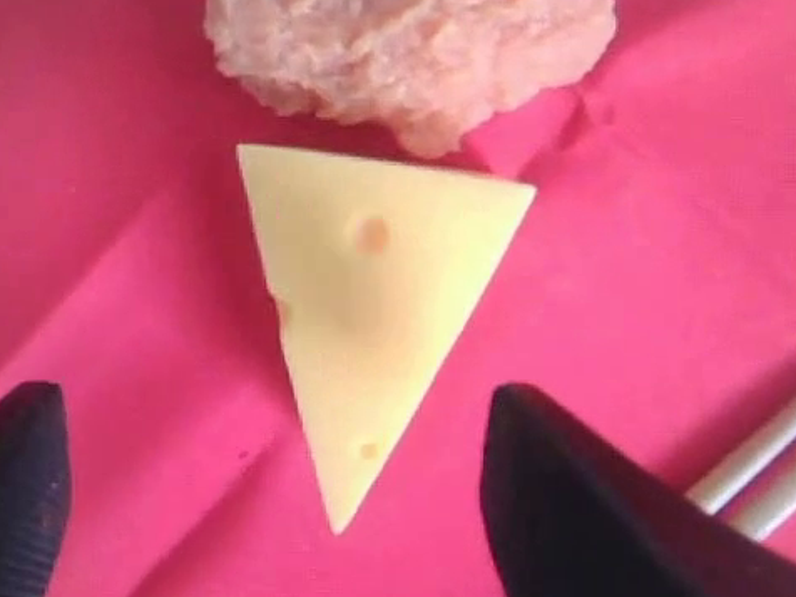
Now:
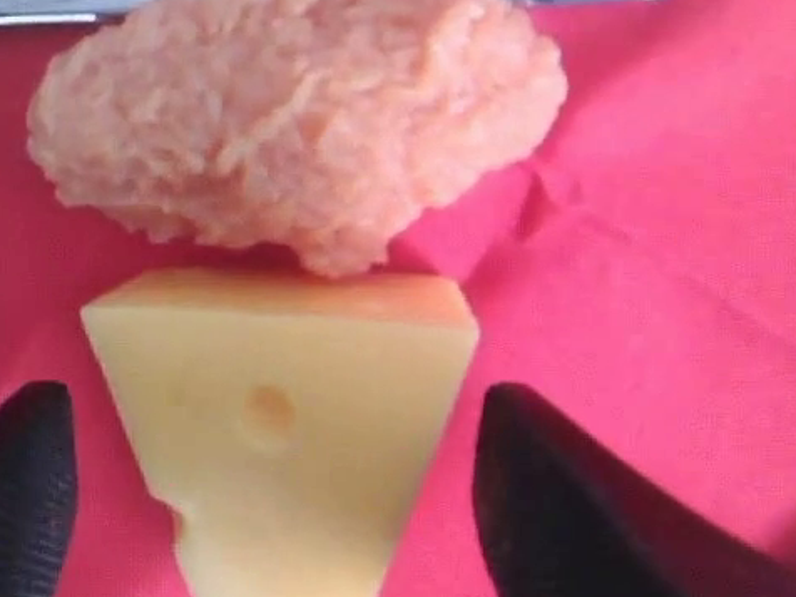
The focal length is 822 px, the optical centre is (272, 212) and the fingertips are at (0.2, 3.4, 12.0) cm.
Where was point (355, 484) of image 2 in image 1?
[425, 299]
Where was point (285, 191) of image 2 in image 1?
[399, 77]
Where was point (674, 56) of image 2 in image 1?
[698, 19]
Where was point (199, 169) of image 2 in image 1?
[338, 53]
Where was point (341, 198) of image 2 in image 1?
[440, 87]
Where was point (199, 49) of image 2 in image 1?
out of view
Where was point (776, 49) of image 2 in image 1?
[775, 24]
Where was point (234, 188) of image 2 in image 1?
[361, 70]
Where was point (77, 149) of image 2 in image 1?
[246, 29]
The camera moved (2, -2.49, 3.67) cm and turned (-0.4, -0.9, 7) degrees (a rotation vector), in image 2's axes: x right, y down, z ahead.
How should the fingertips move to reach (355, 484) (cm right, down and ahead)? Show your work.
In image 1: (425, 299)
Lens distortion: small
Corrected for the turn = (425, 299) rotated by (0.4, 0.9, -7) degrees = (447, 273)
Parallax in y = 273 - 484 = -211 px
Pixels from centre = 273 - 212 = 61 px
Depth = (focal length * move down - pixels from centre * move ahead) / parallax = (822 * (-2.49) - 61 * 3.67) / (-211) = (-2046.78 - 223.87) / (-211) = -2270.65 / (-211) = 10.8 cm
Right of the camera = (x - centre x) * depth / focal length = (355 - 272) * 10.8 / 822 = 1.1 cm
Down from the camera = (y - centre y) * depth / focal length = (484 - 212) * 10.8 / 822 = 3.6 cm
Offset = (right, down, depth) - fingertips = (1.1, 3.6, 10.8) - (0.2, 3.4, 12.0) = (0.9, 0.2, -1.2) cm
Would the fingertips close on that exact spot? yes
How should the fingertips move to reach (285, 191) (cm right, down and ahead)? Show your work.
In image 1: (399, 77)
Lens distortion: small
Corrected for the turn = (399, 77) rotated by (0.4, 0.9, -7) degrees = (395, 55)
Parallax in y = 55 - 191 = -136 px
Pixels from centre = 55 - 212 = -157 px
Depth = (focal length * move down - pixels from centre * move ahead) / parallax = (822 * (-2.49) - (-157) * 3.67) / (-136) = (-2046.78 - (-576.19)) / (-136) = -1470.59 / (-136) = 10.8 cm
Right of the camera = (x - centre x) * depth / focal length = (285 - 272) * 10.8 / 822 = 0.2 cm
Down from the camera = (y - centre y) * depth / focal length = (191 - 212) * 10.8 / 822 = -0.3 cm
Offset = (right, down, depth) - fingertips = (0.2, -0.3, 10.8) - (0.2, 3.4, 12.0) = (0.0, -3.7, -1.2) cm
Would the fingertips close on that exact spot? no
